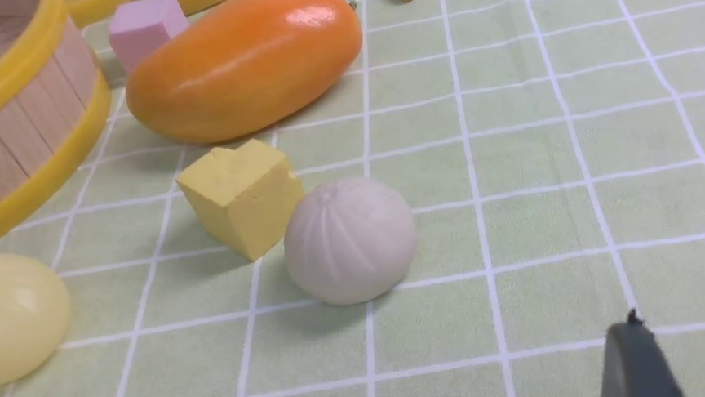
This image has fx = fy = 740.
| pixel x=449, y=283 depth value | 11.3 in |
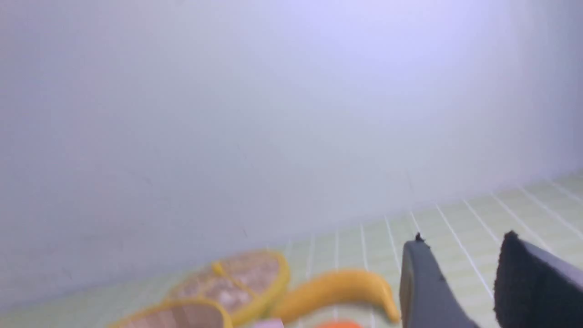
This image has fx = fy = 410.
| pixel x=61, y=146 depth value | 31.0 in |
